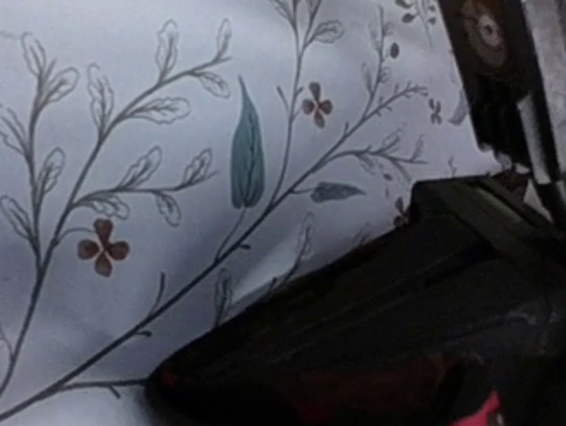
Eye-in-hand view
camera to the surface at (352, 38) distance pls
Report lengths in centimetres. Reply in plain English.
Roughly 19.8 cm from the viewpoint.
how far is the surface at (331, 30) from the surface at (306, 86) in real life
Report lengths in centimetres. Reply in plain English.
2.6 cm or so.
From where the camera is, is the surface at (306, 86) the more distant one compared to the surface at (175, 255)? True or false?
true
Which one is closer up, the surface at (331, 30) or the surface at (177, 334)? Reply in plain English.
The surface at (177, 334).
